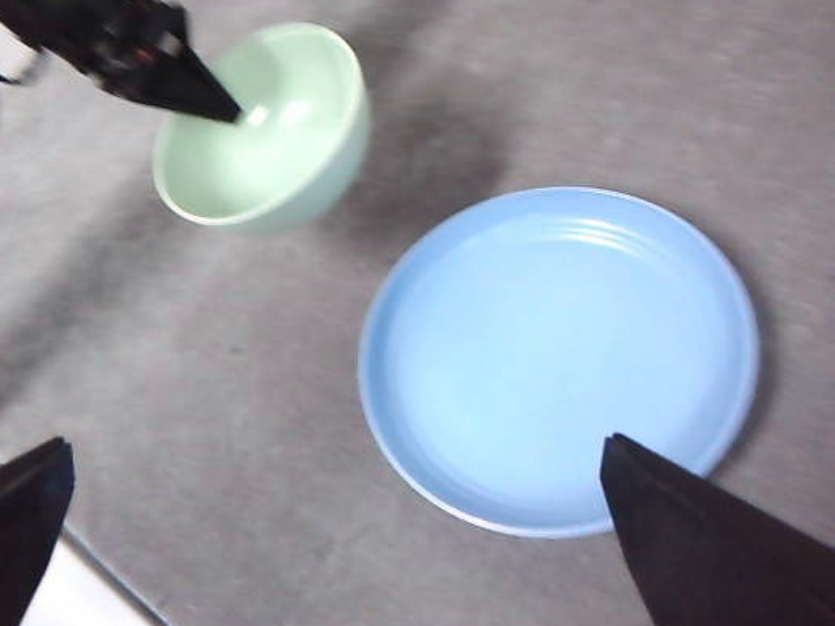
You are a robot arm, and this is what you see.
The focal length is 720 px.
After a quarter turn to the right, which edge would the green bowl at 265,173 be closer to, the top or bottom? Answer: top
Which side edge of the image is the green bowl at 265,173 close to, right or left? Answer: left
